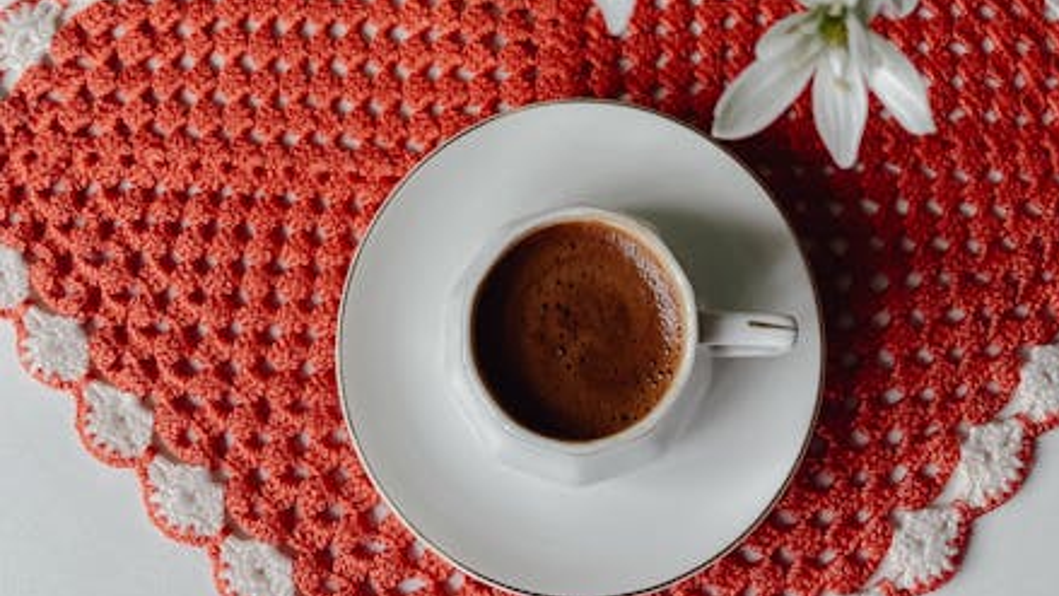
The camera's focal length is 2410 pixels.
Question: The coffee cup @ (589, 343) — depth?
Options: 34.4 centimeters | 56.2 centimeters
Answer: 56.2 centimeters

Question: Where along the depth axis is the white coffee cup @ (659, 416), counting from the camera?
Options: 92.0 centimeters | 32.3 centimeters | 54.5 centimeters
Answer: 54.5 centimeters

Question: How distant is the coffee cup @ (589, 343) from the saucer @ (437, 425)?
Options: 10.2 centimeters | 4.7 centimeters
Answer: 4.7 centimeters

Question: Quick check: how far is the white coffee cup @ (659, 416) from the spot at (876, 273)?
Options: 8.9 centimeters | 14.9 centimeters | 5.3 centimeters
Answer: 8.9 centimeters

Question: Please compute the straight-line distance between the spot at (944, 76) and the spot at (240, 399).
Options: 5.5 centimeters | 10.4 centimeters | 2.9 centimeters | 19.7 centimeters
Answer: 19.7 centimeters

Question: Depth reading at the saucer @ (437, 425)?
Options: 120.2 centimeters | 58.0 centimeters | 28.0 centimeters
Answer: 58.0 centimeters

Question: Looking at this photo, what's the depth of the spot at (944, 76)?
Options: 111.0 centimeters | 62.0 centimeters
Answer: 62.0 centimeters

Question: Distance from camera to the spot at (876, 273): does it exceed 30 centimeters?
Options: Yes | No
Answer: Yes

